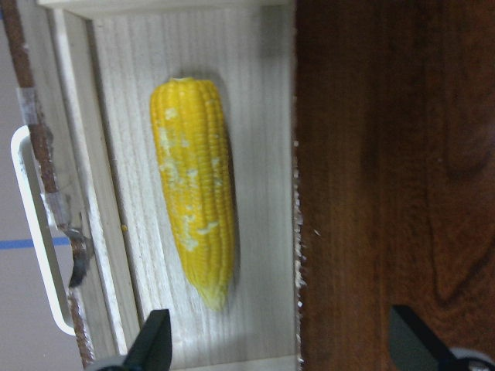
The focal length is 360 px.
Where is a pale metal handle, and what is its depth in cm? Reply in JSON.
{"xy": [21, 147], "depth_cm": 24.1}
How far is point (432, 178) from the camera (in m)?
0.214
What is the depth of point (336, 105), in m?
0.195
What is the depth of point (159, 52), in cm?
26.1
